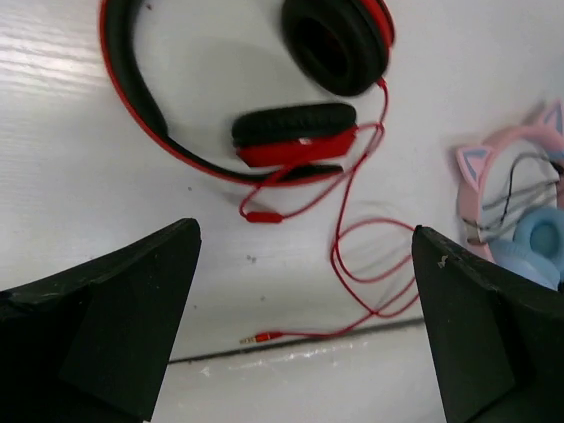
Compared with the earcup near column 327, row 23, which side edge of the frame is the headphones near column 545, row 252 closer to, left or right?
right

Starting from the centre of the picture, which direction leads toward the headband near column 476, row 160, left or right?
right

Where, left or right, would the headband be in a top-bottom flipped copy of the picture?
right

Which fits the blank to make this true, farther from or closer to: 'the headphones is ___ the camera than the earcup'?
farther from

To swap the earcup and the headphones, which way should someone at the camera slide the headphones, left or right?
left

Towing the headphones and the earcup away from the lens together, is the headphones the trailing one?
no

